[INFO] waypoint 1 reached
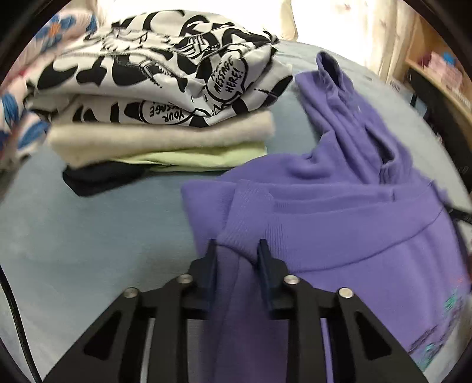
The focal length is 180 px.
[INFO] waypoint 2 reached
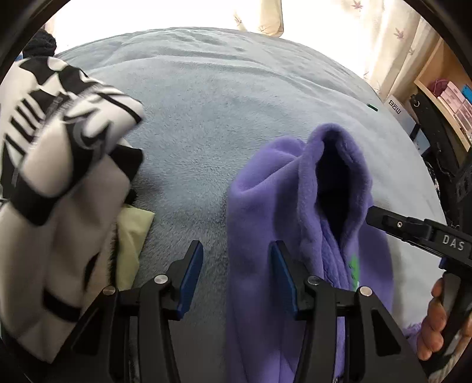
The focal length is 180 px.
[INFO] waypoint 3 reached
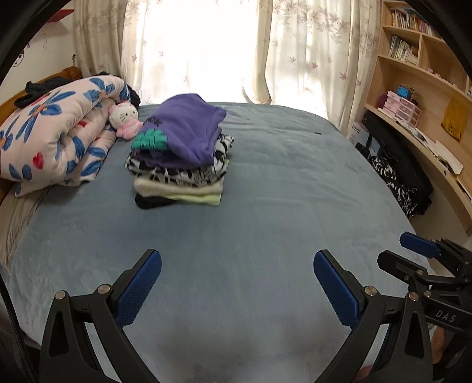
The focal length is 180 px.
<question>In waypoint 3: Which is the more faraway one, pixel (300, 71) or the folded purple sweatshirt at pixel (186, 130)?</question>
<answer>Pixel (300, 71).</answer>
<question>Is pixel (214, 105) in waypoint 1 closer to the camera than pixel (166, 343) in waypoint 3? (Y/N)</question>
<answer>Y.</answer>
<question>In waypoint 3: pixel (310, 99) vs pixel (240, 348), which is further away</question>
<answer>Pixel (310, 99).</answer>
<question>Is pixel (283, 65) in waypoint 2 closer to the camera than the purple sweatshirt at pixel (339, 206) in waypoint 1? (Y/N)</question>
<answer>N.</answer>
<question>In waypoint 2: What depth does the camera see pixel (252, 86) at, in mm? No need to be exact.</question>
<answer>Approx. 221 mm.</answer>
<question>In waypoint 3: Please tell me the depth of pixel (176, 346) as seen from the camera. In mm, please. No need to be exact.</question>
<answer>Approx. 260 mm.</answer>
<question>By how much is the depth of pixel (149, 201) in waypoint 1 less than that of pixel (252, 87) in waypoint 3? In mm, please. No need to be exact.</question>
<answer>931 mm.</answer>
